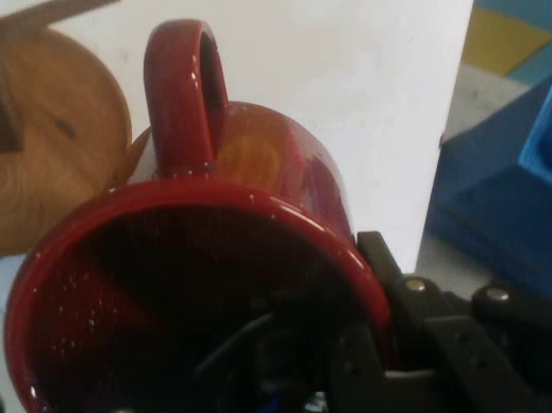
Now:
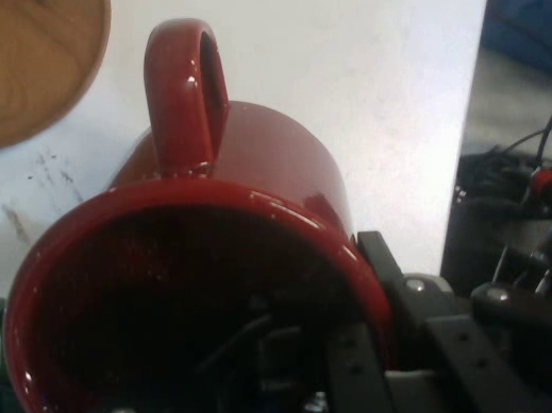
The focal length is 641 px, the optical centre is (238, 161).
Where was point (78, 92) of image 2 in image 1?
hidden
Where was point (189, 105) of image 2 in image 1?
moved
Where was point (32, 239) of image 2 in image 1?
hidden
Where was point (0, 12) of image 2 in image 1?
[35, 140]
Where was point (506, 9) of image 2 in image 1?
[441, 196]
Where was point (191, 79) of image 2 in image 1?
moved
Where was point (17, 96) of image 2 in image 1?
[36, 212]
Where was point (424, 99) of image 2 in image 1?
hidden
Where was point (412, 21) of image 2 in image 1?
[373, 195]
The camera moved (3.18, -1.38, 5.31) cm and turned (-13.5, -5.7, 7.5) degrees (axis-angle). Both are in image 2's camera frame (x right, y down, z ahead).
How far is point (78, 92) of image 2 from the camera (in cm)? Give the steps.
Match in image 1: hidden, so can't triangulate
Depth by eye ≈ 33.0 cm
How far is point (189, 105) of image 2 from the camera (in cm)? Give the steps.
Match in image 1: it moved, so can't triangulate
Depth by eye ≈ 13.7 cm
